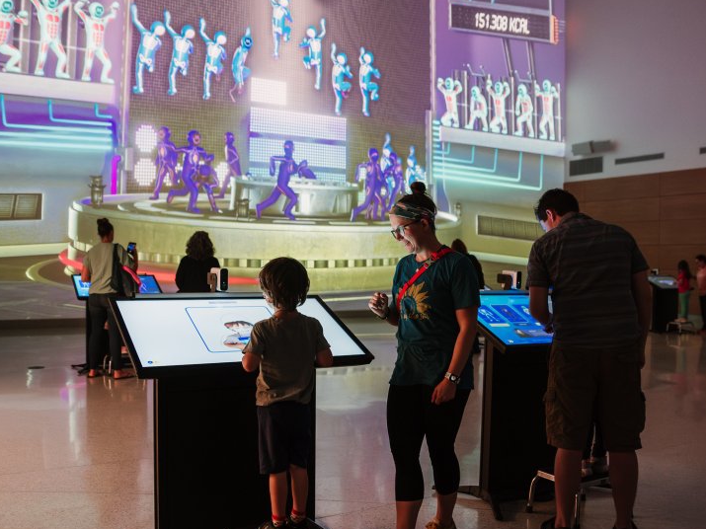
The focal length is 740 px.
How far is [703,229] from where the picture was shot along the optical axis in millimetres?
14944

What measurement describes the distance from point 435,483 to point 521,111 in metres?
15.0

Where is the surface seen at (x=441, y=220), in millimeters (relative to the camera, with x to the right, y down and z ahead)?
(1827, -901, 15273)

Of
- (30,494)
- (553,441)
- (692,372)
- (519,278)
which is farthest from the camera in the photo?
(692,372)

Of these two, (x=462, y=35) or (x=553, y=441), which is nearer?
(x=553, y=441)

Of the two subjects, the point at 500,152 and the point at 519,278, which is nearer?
the point at 519,278

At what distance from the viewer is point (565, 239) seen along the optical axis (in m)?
3.01

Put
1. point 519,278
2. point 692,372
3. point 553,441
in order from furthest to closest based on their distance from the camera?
point 692,372
point 519,278
point 553,441

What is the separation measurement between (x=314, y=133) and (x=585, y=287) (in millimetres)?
11411

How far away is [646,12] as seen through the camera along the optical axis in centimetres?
1596

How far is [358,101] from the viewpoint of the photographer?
14411 mm

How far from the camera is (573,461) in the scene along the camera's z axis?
9.92 ft

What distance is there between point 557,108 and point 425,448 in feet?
47.1

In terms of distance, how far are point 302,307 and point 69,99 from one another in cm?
1014

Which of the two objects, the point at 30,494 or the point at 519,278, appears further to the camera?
the point at 519,278

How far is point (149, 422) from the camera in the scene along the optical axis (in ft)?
17.1

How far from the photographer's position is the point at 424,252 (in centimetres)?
291

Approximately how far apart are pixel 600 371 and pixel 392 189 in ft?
39.2

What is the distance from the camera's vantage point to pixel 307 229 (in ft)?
44.7

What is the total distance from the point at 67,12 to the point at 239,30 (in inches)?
114

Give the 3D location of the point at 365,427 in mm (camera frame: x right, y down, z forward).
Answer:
(90, 1150, 5171)

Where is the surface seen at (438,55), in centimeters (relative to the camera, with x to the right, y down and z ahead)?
(177, -429, 1538)

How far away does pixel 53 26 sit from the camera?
1189 centimetres
